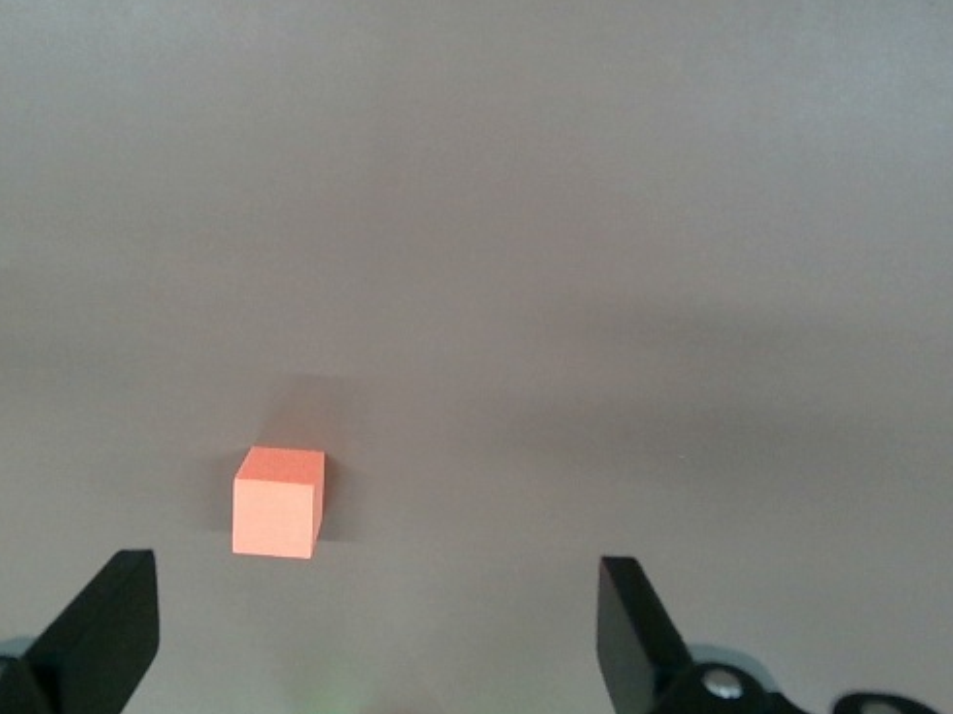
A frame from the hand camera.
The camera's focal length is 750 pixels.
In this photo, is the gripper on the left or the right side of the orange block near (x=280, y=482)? right
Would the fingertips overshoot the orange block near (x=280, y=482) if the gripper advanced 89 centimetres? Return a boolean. true
